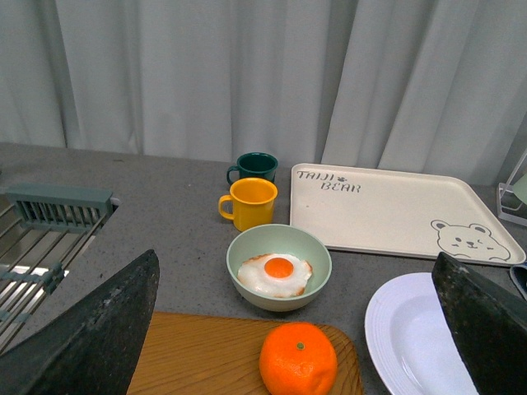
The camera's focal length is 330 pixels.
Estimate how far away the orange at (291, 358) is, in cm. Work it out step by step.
True size ≈ 7.3 cm
Edges: (259, 358), (337, 358)
Apparent size = 337 − 259 = 78 px
Depth = focal length × true size ÷ apparent size = 330 × 7.3 ÷ 78 = 30.9 cm
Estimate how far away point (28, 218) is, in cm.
64.3
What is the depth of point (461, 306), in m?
0.085
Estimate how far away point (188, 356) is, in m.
0.350
